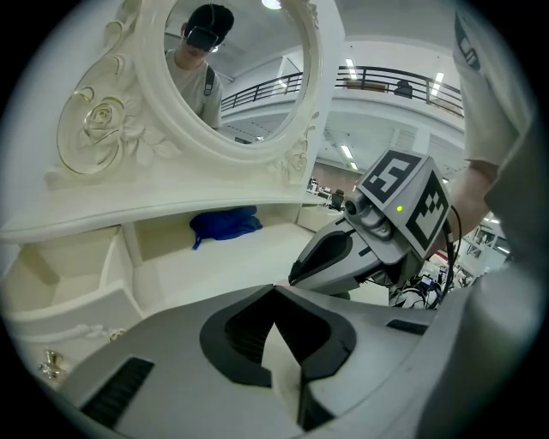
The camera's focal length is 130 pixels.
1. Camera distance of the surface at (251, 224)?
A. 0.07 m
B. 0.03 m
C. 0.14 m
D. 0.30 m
D
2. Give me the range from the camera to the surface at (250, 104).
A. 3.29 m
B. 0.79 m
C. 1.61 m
A
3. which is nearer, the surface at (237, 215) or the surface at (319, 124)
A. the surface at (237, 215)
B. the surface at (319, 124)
A
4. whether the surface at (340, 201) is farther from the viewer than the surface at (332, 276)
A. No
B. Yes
B
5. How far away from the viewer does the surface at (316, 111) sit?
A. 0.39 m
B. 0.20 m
A
